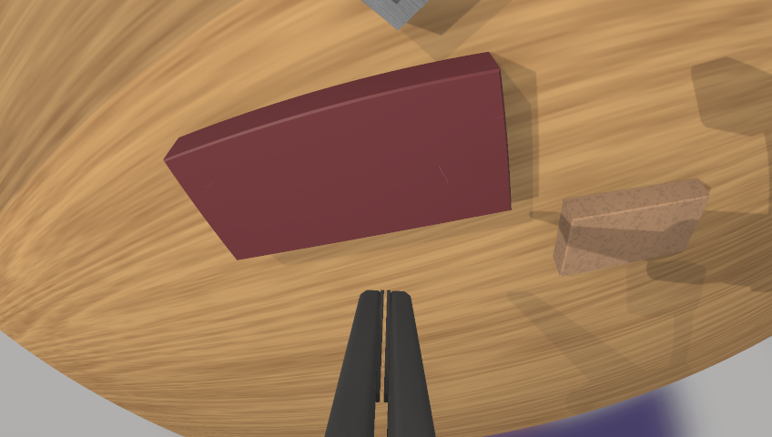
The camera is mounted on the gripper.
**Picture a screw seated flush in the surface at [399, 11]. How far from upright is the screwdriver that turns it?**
0 deg

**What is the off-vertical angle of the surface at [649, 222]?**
90 deg

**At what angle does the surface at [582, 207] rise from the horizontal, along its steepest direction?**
90 deg

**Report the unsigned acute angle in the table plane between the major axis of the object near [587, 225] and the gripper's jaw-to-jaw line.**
13 deg

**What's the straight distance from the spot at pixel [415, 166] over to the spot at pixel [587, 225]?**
3.7 inches

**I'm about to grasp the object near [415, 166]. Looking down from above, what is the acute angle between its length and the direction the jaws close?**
16 deg

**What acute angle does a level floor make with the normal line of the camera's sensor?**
46 deg

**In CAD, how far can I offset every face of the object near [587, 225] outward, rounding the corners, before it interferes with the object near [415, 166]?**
1.4 inches

